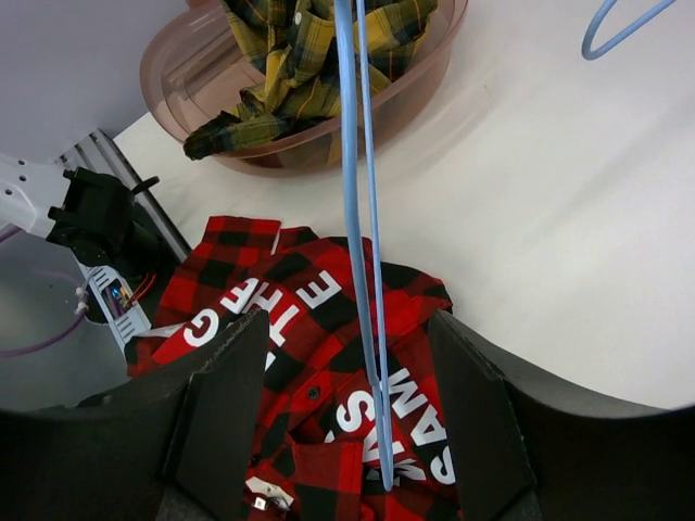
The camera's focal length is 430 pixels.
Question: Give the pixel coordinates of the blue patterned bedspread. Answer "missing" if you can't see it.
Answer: missing

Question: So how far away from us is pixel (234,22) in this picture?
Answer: 51.8 cm

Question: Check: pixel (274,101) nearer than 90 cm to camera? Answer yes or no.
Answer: yes

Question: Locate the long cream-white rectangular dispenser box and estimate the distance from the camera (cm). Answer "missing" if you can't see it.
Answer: missing

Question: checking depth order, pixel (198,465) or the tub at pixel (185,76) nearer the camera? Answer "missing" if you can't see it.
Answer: pixel (198,465)

